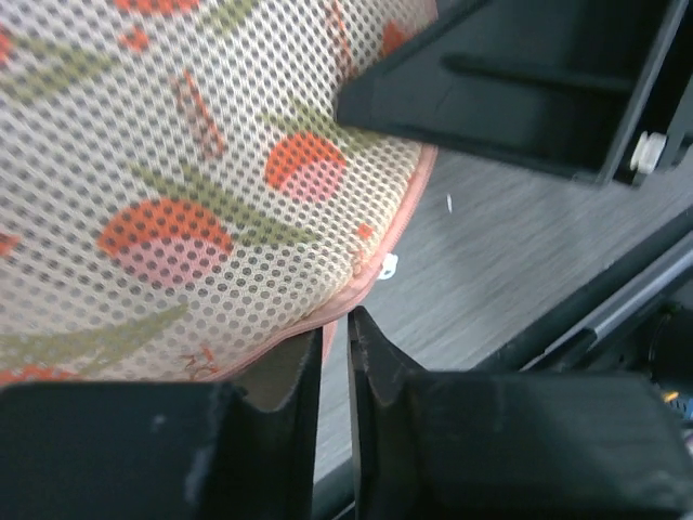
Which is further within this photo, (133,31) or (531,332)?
(531,332)

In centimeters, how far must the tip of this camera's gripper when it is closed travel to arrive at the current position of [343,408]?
8.3

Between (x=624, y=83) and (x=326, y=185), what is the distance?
0.083m

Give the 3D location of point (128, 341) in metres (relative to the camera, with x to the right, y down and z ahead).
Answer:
(-0.057, 0.021, 0.110)

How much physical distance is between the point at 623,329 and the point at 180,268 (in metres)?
0.316

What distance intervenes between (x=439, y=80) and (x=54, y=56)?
9.9cm

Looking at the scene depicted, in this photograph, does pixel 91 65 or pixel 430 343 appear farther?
pixel 430 343

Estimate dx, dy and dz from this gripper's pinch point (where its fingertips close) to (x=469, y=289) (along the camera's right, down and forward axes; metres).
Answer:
(0.072, -0.003, 0.091)

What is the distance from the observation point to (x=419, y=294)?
22.5cm

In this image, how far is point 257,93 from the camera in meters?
0.123

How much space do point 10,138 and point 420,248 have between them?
6.76 inches

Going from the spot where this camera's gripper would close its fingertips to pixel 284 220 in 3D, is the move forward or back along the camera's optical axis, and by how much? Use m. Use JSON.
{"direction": "back", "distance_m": 0.021}

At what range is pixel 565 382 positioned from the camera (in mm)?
35

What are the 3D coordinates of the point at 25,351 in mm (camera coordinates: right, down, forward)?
(-78, 22, 102)

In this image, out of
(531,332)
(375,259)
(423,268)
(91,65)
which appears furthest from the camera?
(531,332)

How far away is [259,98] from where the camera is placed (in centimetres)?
12.4

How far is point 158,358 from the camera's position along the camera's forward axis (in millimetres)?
113

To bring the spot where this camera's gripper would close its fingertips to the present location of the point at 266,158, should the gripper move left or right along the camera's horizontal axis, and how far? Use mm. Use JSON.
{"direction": "left", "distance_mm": 20}

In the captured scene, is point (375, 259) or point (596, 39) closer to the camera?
point (596, 39)

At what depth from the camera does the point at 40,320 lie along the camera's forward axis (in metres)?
0.102

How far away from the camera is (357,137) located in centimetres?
14.1

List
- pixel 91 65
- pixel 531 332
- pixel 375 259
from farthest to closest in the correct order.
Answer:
pixel 531 332 > pixel 375 259 > pixel 91 65

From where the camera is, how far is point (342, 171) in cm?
13.8

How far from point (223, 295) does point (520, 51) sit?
10.5 cm

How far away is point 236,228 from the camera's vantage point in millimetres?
122

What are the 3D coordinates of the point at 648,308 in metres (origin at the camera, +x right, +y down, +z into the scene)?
(0.227, 0.035, 0.318)

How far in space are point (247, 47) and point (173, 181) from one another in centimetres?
4.4
